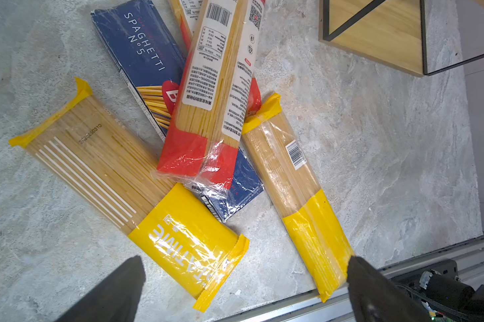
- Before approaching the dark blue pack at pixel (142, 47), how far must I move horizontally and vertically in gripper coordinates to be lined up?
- It's 12.1 cm to the left and 5.8 cm up.
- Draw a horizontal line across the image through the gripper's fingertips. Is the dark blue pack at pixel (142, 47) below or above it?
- In the image, the dark blue pack at pixel (142, 47) is above the gripper's fingertips.
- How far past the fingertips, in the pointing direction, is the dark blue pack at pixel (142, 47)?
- 20.8 cm more.
